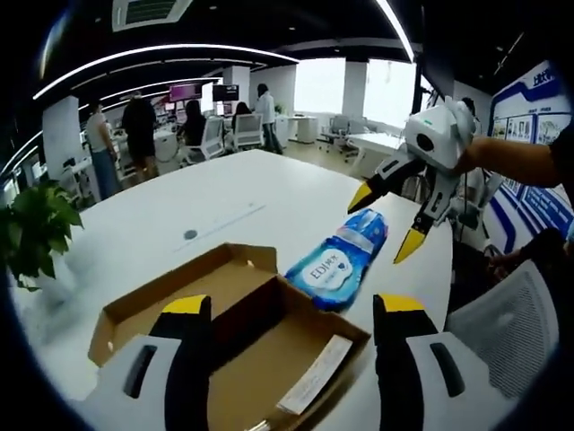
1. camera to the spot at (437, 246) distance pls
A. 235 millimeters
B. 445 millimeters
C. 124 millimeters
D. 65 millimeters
B. 445 millimeters
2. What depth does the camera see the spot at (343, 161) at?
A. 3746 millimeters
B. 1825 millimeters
A. 3746 millimeters
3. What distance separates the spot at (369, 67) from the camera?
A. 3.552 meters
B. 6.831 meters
A. 3.552 meters
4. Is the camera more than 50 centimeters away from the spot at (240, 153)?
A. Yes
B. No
A. Yes
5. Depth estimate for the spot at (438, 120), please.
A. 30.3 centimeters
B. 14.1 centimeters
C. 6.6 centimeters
B. 14.1 centimeters
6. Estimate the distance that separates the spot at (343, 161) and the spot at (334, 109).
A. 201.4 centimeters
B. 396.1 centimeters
A. 201.4 centimeters
